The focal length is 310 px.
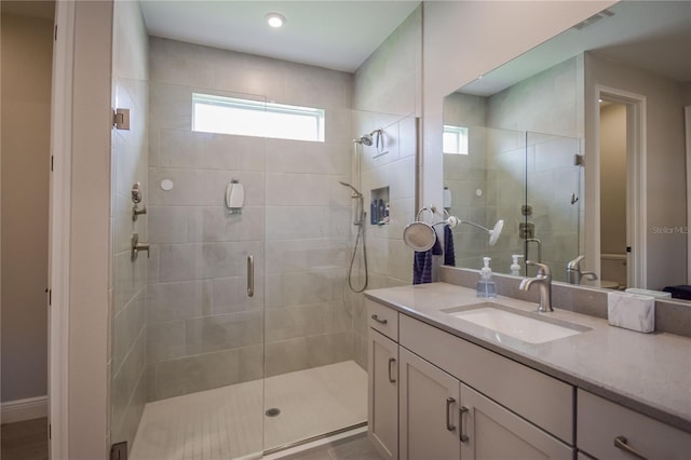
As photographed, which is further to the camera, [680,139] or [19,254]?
[19,254]

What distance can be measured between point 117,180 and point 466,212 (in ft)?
6.22

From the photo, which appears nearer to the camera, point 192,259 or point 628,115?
point 628,115

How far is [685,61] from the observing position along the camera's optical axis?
100cm

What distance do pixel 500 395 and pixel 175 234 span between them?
2190mm

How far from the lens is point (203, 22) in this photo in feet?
7.49

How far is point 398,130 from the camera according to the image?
2.34 metres

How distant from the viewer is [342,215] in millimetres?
2740

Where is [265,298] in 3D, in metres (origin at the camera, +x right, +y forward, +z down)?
(-0.65, 2.50, 0.55)

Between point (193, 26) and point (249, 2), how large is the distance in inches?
21.1

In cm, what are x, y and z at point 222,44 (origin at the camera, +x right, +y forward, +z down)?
(-101, 257, -153)

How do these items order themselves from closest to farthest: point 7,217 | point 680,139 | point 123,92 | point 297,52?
point 680,139 → point 123,92 → point 7,217 → point 297,52

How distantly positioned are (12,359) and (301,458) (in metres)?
2.07

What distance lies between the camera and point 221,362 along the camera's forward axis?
2.38 m

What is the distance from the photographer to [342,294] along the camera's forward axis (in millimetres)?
2791

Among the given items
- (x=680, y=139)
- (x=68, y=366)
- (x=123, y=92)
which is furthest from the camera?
(x=123, y=92)

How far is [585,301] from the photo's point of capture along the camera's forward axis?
4.04 ft

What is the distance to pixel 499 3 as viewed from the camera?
159 centimetres

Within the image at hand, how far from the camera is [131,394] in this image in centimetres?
182

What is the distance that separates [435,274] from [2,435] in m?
2.85

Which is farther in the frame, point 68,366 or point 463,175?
point 463,175

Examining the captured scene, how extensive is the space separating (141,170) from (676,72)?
2.62m

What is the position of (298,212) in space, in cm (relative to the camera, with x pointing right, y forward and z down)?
(-40, 262, -15)
